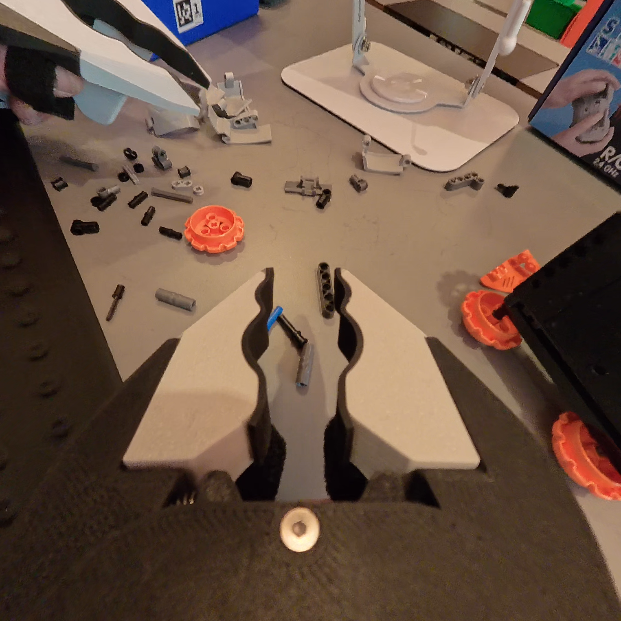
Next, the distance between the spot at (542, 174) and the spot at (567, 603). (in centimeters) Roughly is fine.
roughly 35 cm
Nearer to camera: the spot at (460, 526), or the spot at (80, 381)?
the spot at (460, 526)
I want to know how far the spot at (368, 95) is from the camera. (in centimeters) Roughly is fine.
roughly 34 cm
